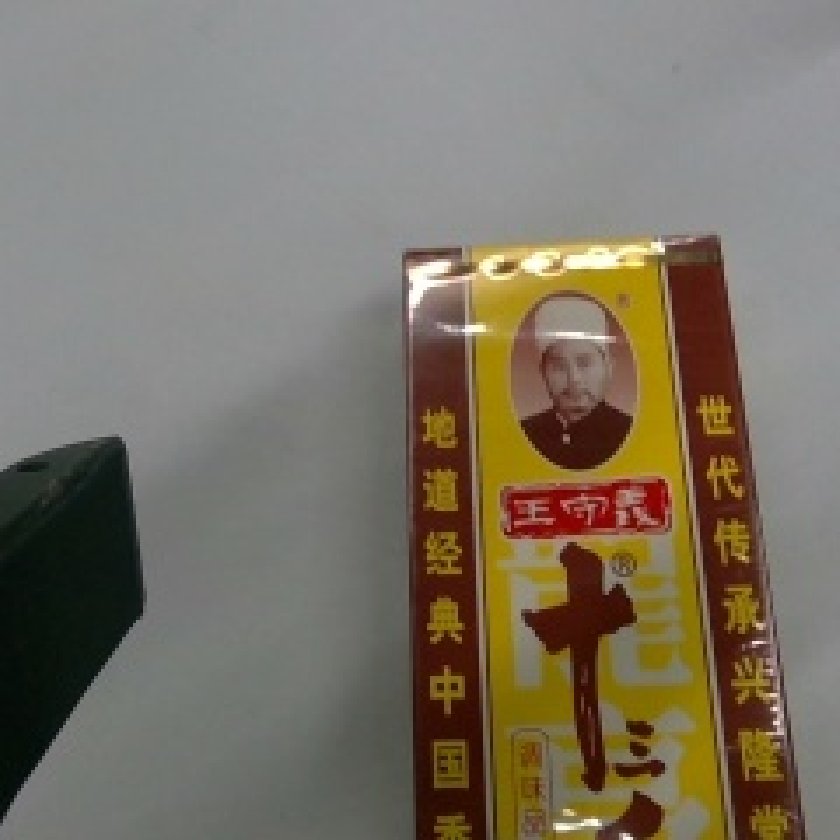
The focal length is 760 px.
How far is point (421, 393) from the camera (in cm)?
13.5
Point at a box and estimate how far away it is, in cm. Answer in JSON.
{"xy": [600, 726], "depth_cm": 11.7}
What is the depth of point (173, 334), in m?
0.170
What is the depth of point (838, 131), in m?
0.175
